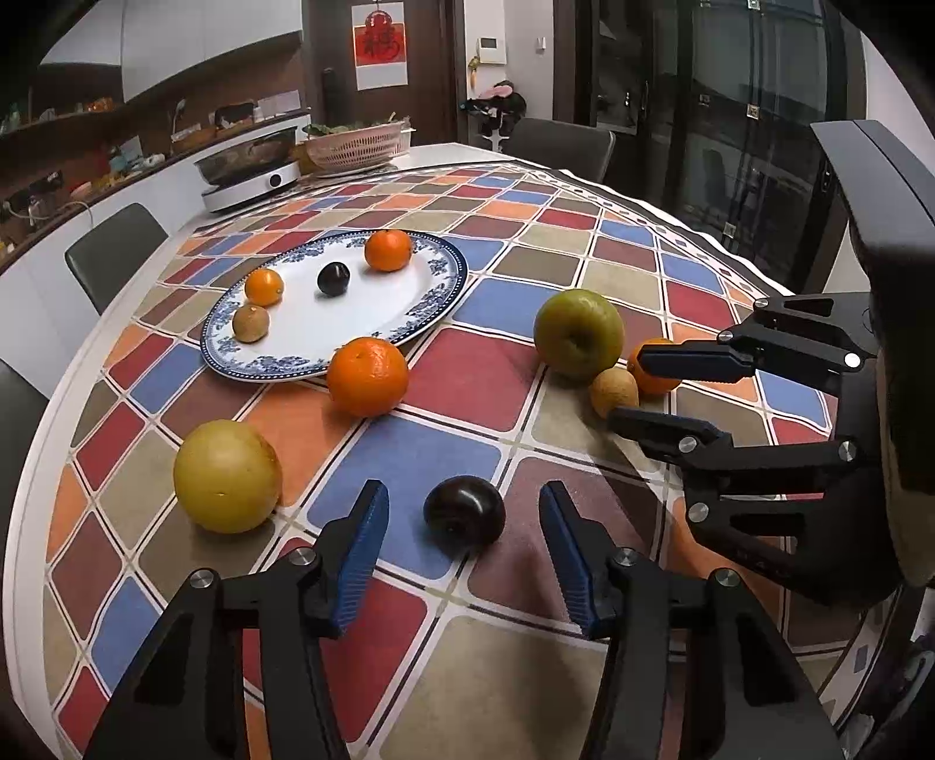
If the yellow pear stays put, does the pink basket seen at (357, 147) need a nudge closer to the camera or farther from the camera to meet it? closer
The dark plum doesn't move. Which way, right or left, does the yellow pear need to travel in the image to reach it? right
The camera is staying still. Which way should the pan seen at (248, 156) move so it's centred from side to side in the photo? right
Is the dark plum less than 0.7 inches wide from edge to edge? No.
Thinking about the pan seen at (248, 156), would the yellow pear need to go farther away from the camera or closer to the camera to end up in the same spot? farther
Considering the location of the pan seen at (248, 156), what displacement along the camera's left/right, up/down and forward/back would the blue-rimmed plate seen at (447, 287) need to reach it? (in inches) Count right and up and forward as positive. (-17.2, 16.8, 11.0)
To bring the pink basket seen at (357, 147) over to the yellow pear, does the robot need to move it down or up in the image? down
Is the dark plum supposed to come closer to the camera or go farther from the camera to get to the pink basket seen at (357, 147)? farther
